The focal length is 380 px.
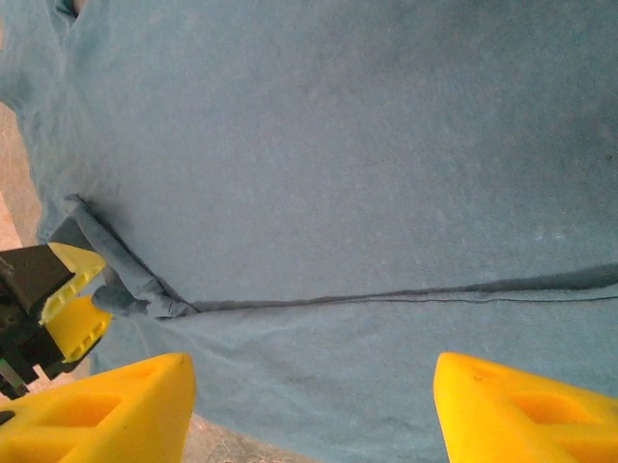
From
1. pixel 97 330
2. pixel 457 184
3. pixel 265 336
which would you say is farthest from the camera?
pixel 97 330

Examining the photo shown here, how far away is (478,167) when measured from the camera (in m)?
0.141

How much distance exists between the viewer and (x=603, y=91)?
0.372 ft

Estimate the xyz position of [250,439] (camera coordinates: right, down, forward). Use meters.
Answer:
(-0.050, 0.171, 0.303)

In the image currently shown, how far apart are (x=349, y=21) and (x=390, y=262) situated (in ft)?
0.351

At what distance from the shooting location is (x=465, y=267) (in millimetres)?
155

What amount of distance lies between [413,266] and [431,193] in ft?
0.115

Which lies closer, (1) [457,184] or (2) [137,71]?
(1) [457,184]

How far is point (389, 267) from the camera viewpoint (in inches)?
7.03

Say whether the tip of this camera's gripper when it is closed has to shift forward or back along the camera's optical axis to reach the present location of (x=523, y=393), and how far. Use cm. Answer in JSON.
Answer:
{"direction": "back", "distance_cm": 2.3}

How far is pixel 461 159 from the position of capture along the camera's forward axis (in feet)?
0.475

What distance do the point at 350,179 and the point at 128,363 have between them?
0.381m

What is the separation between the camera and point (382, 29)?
0.150m

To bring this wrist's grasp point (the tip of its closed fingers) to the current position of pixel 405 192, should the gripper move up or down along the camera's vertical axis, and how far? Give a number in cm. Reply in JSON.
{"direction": "up", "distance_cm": 5.1}

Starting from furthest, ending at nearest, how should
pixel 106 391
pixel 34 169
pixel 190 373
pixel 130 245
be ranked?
1. pixel 34 169
2. pixel 130 245
3. pixel 190 373
4. pixel 106 391

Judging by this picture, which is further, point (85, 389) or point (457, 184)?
point (457, 184)

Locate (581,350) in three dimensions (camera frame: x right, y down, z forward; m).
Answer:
(0.098, 0.045, 0.136)

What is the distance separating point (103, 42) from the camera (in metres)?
0.279

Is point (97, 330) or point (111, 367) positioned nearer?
point (97, 330)

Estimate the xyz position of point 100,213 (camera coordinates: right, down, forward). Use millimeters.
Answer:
(-206, -14, 364)

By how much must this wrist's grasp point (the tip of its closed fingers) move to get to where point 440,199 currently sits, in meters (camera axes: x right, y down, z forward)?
(0.052, -0.047, 0.061)

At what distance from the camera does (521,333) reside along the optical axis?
148 mm

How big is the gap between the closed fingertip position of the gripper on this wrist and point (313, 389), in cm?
15.8

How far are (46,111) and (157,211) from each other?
7.91 inches

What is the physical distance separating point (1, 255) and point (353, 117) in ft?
0.855

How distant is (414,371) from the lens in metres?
0.185

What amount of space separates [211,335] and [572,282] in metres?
0.244
